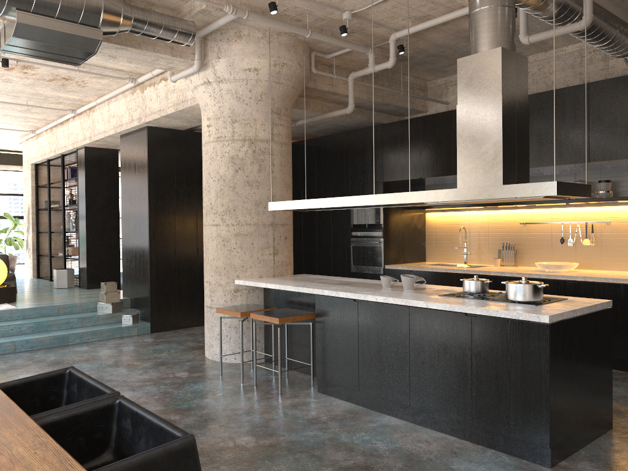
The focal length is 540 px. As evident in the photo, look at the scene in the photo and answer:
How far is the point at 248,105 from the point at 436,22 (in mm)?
2198

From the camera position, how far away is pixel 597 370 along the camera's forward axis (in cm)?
383

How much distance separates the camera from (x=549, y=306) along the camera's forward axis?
373 centimetres

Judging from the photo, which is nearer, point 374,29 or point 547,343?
point 547,343

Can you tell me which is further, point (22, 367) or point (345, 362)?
point (22, 367)

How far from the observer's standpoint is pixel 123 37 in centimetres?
536

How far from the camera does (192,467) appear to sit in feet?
6.62

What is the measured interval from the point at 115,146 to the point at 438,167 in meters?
5.89

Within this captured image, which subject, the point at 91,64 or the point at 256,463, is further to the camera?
the point at 91,64

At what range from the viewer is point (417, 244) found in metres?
8.52

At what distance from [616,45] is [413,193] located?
3.03 metres

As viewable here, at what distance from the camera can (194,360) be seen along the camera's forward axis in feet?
20.6

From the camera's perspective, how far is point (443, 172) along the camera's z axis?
717cm

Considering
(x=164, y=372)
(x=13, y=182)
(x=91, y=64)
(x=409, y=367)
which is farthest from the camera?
(x=13, y=182)

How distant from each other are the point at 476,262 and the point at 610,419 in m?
4.10

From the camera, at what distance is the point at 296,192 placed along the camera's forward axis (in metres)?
9.47

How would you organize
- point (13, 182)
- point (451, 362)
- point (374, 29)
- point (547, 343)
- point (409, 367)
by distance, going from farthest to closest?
point (13, 182) → point (374, 29) → point (409, 367) → point (451, 362) → point (547, 343)

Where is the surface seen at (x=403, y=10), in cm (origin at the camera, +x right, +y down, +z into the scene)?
(94, -238, 575)

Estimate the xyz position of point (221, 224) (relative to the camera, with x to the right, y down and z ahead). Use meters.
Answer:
(-1.04, -0.13, 6.14)

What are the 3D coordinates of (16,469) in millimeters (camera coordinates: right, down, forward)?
(-936, 736, 1710)

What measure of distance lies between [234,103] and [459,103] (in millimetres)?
2815

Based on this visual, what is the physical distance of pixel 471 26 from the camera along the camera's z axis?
4093mm

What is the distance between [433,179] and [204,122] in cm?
327
